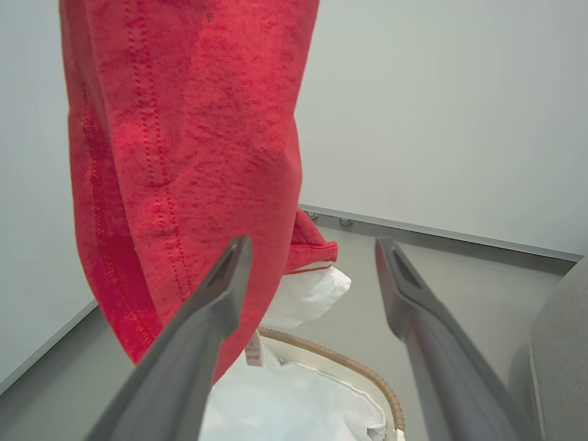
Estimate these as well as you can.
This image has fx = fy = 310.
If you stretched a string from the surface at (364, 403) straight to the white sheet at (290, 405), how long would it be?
0.112m
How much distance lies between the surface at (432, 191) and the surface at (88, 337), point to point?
0.780m
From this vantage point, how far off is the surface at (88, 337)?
0.642m
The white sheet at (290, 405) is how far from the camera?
0.442m
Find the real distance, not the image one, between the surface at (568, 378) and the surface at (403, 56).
0.510m
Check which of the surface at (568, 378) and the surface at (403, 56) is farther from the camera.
the surface at (403, 56)
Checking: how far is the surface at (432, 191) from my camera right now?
0.646m
